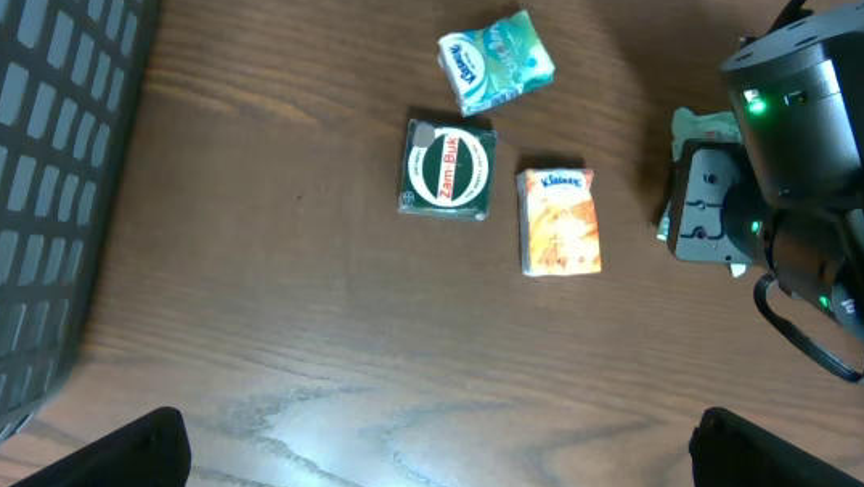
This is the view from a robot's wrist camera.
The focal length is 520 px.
The pale green wipes packet: how wide? Give it in inches.

About 2.7 in

From where this photo was taken, how far away is the pale green wipes packet? Give it in inches.

About 14.0 in

